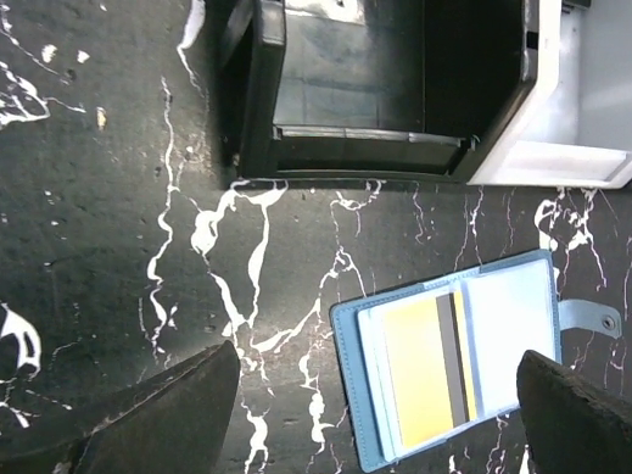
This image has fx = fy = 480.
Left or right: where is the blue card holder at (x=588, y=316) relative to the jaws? Right
